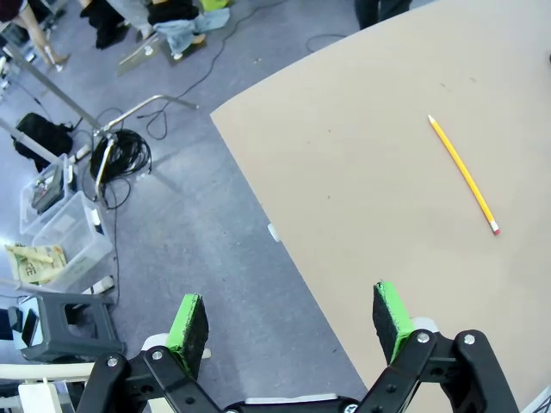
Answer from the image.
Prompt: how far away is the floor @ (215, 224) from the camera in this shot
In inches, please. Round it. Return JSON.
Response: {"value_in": 55}

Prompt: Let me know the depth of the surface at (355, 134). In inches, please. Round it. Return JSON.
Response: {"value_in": 16}

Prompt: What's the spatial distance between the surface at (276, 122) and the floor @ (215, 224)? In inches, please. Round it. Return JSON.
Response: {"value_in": 40}

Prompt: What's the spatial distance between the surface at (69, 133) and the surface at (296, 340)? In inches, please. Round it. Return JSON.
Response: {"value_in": 84}

